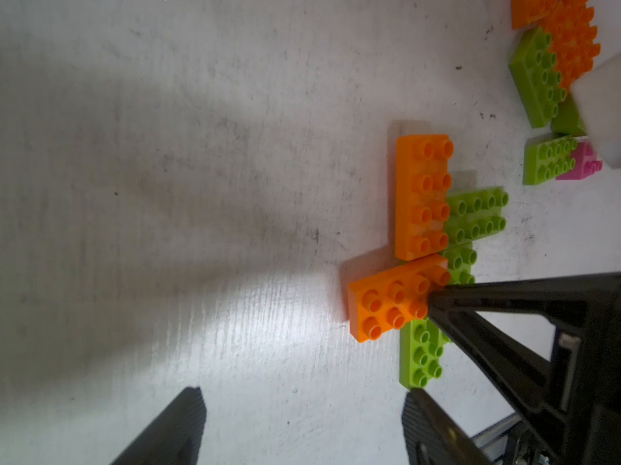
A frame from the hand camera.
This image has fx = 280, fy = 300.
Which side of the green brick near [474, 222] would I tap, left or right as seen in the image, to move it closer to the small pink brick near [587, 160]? left
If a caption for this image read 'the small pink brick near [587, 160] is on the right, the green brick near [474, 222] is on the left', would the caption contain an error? no
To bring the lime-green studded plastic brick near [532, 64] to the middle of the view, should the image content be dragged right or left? left
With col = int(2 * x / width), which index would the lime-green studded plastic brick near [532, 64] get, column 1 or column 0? column 1
